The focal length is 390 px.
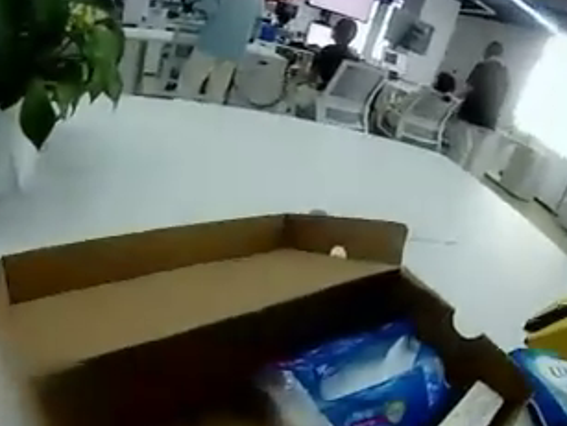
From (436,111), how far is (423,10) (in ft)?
8.967

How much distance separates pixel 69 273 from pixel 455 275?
488 millimetres

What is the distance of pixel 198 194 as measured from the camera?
0.537 meters

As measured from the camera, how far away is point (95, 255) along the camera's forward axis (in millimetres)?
305

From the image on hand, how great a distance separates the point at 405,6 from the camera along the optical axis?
4935mm

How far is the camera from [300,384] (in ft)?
0.758

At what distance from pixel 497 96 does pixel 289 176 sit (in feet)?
10.064

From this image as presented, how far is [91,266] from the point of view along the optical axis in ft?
0.994

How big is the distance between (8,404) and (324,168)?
0.658m

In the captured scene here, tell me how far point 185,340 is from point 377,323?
7.21 inches

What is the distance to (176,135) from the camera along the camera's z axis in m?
0.733

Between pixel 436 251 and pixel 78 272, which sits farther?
pixel 436 251

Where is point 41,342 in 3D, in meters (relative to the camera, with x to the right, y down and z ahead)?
(-0.138, 0.067, 0.180)

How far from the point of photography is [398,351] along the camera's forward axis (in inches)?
10.63

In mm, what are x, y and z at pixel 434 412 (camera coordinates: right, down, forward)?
(106, 138, 232)

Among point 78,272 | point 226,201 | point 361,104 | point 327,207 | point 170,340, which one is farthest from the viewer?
point 361,104

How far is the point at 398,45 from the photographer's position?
10.785ft

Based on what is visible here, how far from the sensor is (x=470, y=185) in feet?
3.310

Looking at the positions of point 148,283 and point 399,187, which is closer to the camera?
point 148,283

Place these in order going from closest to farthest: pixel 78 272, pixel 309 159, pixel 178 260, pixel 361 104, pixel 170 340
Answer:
pixel 170 340 < pixel 78 272 < pixel 178 260 < pixel 309 159 < pixel 361 104

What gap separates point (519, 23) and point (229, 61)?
4.143 m

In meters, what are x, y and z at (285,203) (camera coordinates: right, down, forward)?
(0.003, -0.014, 0.576)

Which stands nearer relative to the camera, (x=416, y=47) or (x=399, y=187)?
(x=399, y=187)
